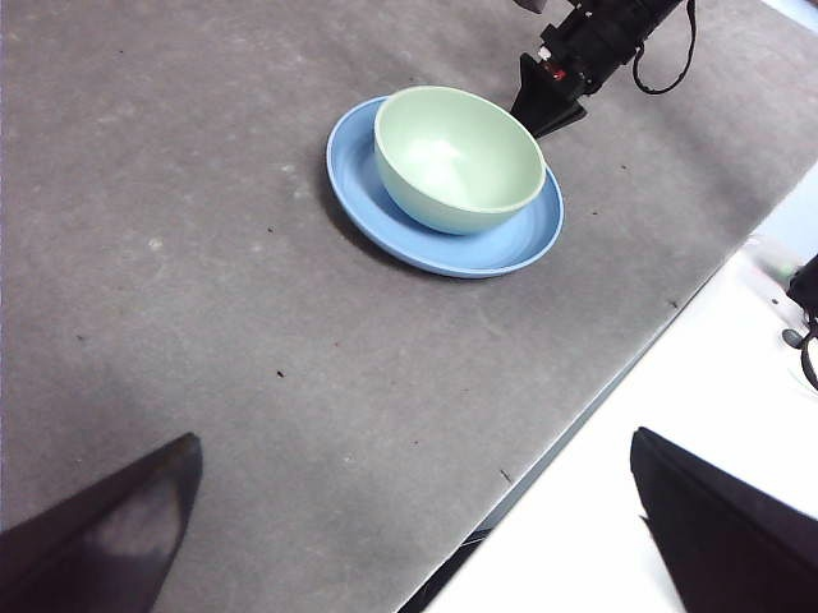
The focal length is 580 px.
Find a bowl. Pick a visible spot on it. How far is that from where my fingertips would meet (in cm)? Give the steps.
Where the fingertips would meet: pixel (423, 446), depth ≈ 12.3 cm
Bowl: pixel (462, 165), depth ≈ 51.4 cm
Ahead = object depth - fingertip depth = 51.4 - 12.3 = 39.1 cm
Right of the fingertips ≈ 3.8 cm
Down from the fingertips ≈ -15.6 cm
Straight-line distance = sqrt(ahead^2 + right^2 + down^2) = sqrt(39.1^2 + 3.8^2 + (-15.6)^2) = 42.3 cm
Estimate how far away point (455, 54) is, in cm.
62.4
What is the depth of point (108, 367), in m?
0.356
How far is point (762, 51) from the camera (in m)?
0.770
